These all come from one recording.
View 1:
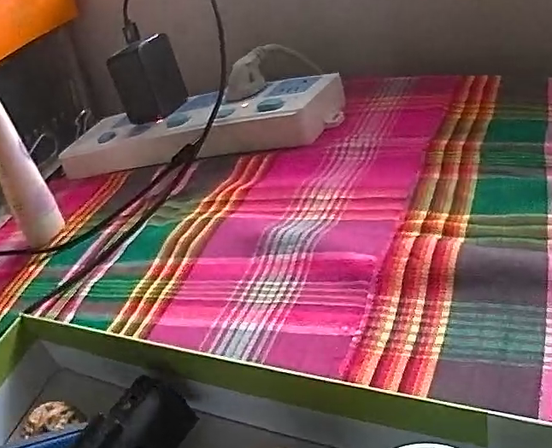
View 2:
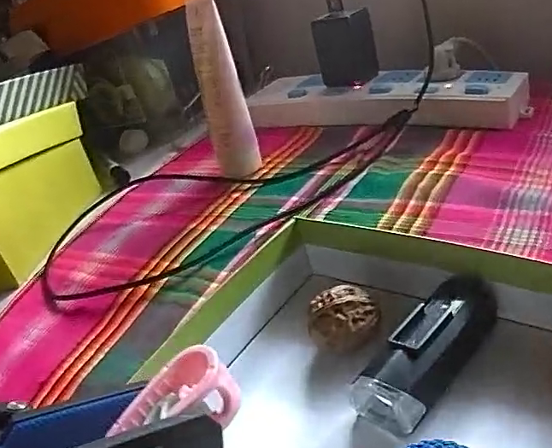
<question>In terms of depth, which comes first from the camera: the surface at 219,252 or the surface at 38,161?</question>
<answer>the surface at 219,252</answer>
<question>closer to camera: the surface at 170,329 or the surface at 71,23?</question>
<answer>the surface at 170,329</answer>
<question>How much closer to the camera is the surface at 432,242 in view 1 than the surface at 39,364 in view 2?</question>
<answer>0.074 metres</answer>
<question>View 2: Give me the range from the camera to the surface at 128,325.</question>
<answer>about 0.292 metres</answer>
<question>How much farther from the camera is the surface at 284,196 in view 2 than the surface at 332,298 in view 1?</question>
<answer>0.150 metres</answer>
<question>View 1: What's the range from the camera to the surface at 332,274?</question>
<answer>about 0.221 metres</answer>
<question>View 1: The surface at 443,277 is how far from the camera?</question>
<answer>about 0.197 metres</answer>
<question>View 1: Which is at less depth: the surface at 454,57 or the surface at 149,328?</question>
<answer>the surface at 149,328</answer>
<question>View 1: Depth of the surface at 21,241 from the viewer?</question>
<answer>about 0.395 metres</answer>
